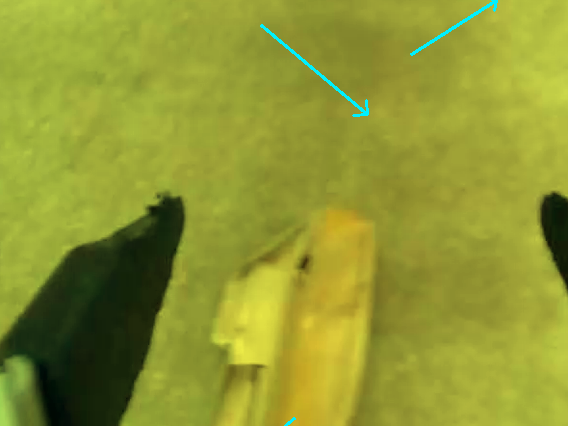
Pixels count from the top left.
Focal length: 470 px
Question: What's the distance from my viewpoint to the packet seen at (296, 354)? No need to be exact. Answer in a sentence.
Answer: The packet seen at (296, 354) lies at roughly 248 millimeters from the camera.

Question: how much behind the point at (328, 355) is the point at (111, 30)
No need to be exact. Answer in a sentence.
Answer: The camera's distance to the point at (111, 30) is greater than its distance to the point at (328, 355) by 123 millimeters.

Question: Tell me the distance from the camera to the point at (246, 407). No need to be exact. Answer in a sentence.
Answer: The range from the camera to the point at (246, 407) is 249 millimeters.

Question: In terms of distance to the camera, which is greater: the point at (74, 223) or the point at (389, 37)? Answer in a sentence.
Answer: Of the point at (74, 223) and the point at (389, 37), the more remote from the camera is the point at (389, 37).

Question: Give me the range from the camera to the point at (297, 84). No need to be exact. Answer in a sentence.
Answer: As far as I can tell, the point at (297, 84) is 367 millimeters from the camera.

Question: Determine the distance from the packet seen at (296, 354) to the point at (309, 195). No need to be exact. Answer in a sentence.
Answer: The vector from the packet seen at (296, 354) to the point at (309, 195) has a length of 102 millimeters.

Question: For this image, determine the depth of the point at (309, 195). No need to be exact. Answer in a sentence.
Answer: The point at (309, 195) appears at a camera distance of 326 millimeters.

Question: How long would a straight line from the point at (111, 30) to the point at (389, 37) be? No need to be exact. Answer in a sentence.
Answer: Taking depth into account, the point at (111, 30) and the point at (389, 37) are 223 millimeters apart.

